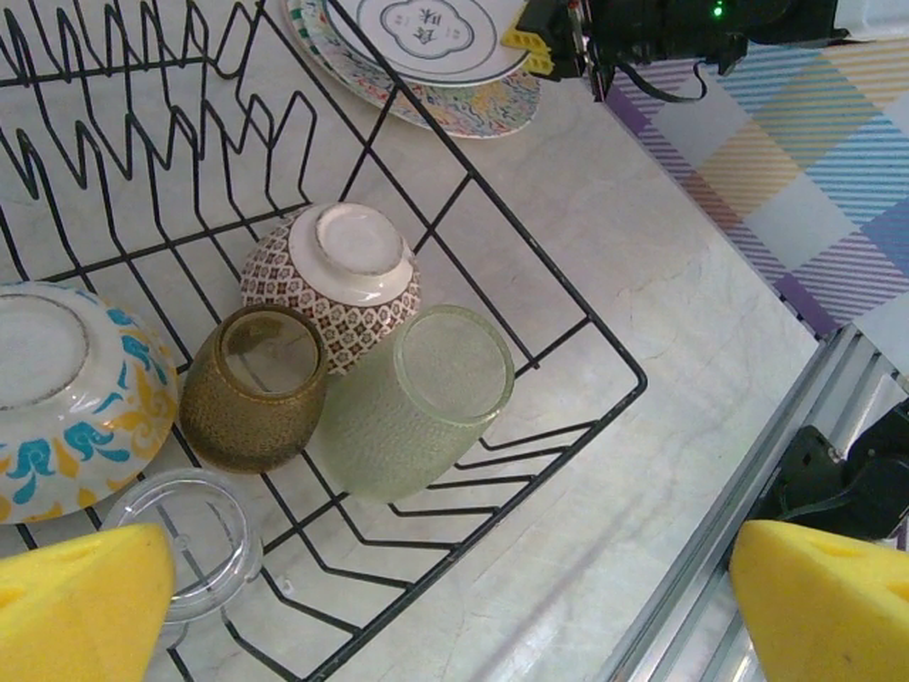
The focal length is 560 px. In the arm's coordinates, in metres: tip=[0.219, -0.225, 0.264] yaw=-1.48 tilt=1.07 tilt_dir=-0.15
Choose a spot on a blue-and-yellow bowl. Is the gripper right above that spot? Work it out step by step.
Blue-and-yellow bowl: pixel (63, 375)
Where the gripper would land: (260, 650)
Error right in the image ≈ -0.107 m
Error up in the image ≈ 0.094 m
Image right, in the arm's axes = (cos(yaw), sin(yaw)) = (cos(-1.48), sin(-1.48)) = (0.091, -0.996)
Image up, in the arm's axes = (-sin(yaw), cos(yaw)) = (0.996, 0.091)
Move = error right × image right + error up × image up = -0.107 × (0.091, -0.996) + 0.094 × (0.996, 0.091) = (0.084, 0.115) m
New position = tip + move = (0.219, -0.225) + (0.084, 0.115) = (0.303, -0.110) m
Distance to move = √(0.084² + 0.115²) = 0.142 m
Lined up (within 0.02 m)? 0.142 ≥ 0.02, so no
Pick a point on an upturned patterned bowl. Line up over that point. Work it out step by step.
Upturned patterned bowl: pixel (335, 277)
Where the gripper would land: (260, 650)
Error right in the image ≈ 0.000 m
Error up in the image ≈ 0.177 m
Image right, in the arm's axes = (cos(yaw), sin(yaw)) = (cos(-1.48), sin(-1.48)) = (0.091, -0.996)
Image up, in the arm's axes = (-sin(yaw), cos(yaw)) = (0.996, 0.091)
Move = error right × image right + error up × image up = 0.000 × (0.091, -0.996) + 0.177 × (0.996, 0.091) = (0.176, 0.016) m
New position = tip + move = (0.219, -0.225) + (0.176, 0.016) = (0.395, -0.209) m
Distance to move = √(0.176² + 0.016²) = 0.177 m
Lined up before the move (within 0.02 m)? 0.177 ≥ 0.02, so no
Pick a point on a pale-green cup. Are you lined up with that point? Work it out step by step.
Pale-green cup: pixel (421, 398)
Where the gripper would land: (260, 650)
Error right in the image ≈ 0.033 m
Error up in the image ≈ 0.085 m
Image right, in the arm's axes = (cos(yaw), sin(yaw)) = (cos(-1.48), sin(-1.48)) = (0.091, -0.996)
Image up, in the arm's axes = (-sin(yaw), cos(yaw)) = (0.996, 0.091)
Move = error right × image right + error up × image up = 0.033 × (0.091, -0.996) + 0.085 × (0.996, 0.091) = (0.088, -0.025) m
New position = tip + move = (0.219, -0.225) + (0.088, -0.025) = (0.307, -0.250) m
Distance to move = √(0.088² + (-0.025)²) = 0.091 m
Lined up (within 0.02 m)? 0.091 ≥ 0.02, so no
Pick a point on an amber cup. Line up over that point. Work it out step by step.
Amber cup: pixel (257, 387)
Where the gripper would land: (260, 650)
Error right in the image ≈ -0.030 m
Error up in the image ≈ 0.095 m
Image right, in the arm's axes = (cos(yaw), sin(yaw)) = (cos(-1.48), sin(-1.48)) = (0.091, -0.996)
Image up, in the arm's axes = (-sin(yaw), cos(yaw)) = (0.996, 0.091)
Move = error right × image right + error up × image up = -0.030 × (0.091, -0.996) + 0.095 × (0.996, 0.091) = (0.092, 0.039) m
New position = tip + move = (0.219, -0.225) + (0.092, 0.039) = (0.311, -0.186) m
Distance to move = √(0.092² + 0.039²) = 0.100 m
Lined up before the move (within 0.02 m)? 0.100 ≥ 0.02, so no
